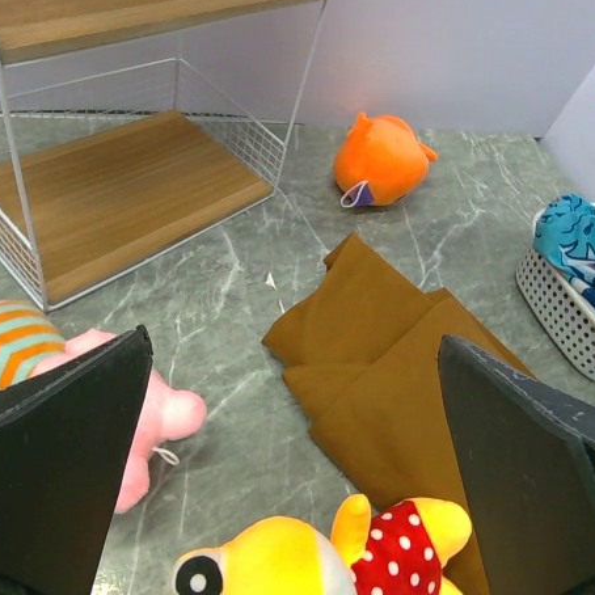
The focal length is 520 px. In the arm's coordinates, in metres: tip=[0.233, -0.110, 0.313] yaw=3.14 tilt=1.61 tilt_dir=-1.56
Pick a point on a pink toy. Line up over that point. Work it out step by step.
Pink toy: at (8, 345)
Spot straight below the gripper: (199, 553)
Offset right in the image ≈ -0.155 m
Offset up in the image ≈ 0.121 m
Image right, in the arm's axes = (cos(yaw), sin(yaw)) = (cos(3.14), sin(3.14)) = (-1.000, 0.002)
Image up, in the arm's axes = (-sin(yaw), cos(yaw)) = (-0.002, -1.000)
Move = offset right · image right + offset up · image up = -0.155 · (-1.000, 0.002) + 0.121 · (-0.002, -1.000) = (0.155, -0.121) m
Target = tip + move = (0.233, -0.110) + (0.155, -0.121) = (0.388, -0.231) m
Distance to move = √(0.155² + (-0.121)²) = 0.197 m
Lined up to begin with (within 0.02 m)? 0.197 ≥ 0.02, so no
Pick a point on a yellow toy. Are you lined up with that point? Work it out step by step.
Yellow toy: at (392, 552)
Spot straight below the gripper: (199, 553)
Offset right in the image ≈ 0.130 m
Offset up in the image ≈ 0.011 m
Image right, in the arm's axes = (cos(yaw), sin(yaw)) = (cos(3.14), sin(3.14)) = (-1.000, 0.002)
Image up, in the arm's axes = (-sin(yaw), cos(yaw)) = (-0.002, -1.000)
Move = offset right · image right + offset up · image up = 0.130 · (-1.000, 0.002) + 0.011 · (-0.002, -1.000) = (-0.130, -0.011) m
Target = tip + move = (0.233, -0.110) + (-0.130, -0.011) = (0.103, -0.121) m
Distance to move = √((-0.130)² + (-0.011)²) = 0.130 m
Lined up (within 0.02 m)? 0.130 ≥ 0.02, so no
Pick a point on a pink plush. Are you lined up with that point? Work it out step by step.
Pink plush: at (172, 412)
Spot straight below the gripper: (199, 553)
Offset right in the image ≈ -0.034 m
Offset up in the image ≈ 0.089 m
Image right, in the arm's axes = (cos(yaw), sin(yaw)) = (cos(3.14), sin(3.14)) = (-1.000, 0.002)
Image up, in the arm's axes = (-sin(yaw), cos(yaw)) = (-0.002, -1.000)
Move = offset right · image right + offset up · image up = -0.034 · (-1.000, 0.002) + 0.089 · (-0.002, -1.000) = (0.034, -0.089) m
Target = tip + move = (0.233, -0.110) + (0.034, -0.089) = (0.267, -0.199) m
Distance to move = √(0.034² + (-0.089)²) = 0.095 m
Lined up (within 0.02 m)? 0.095 ≥ 0.02, so no
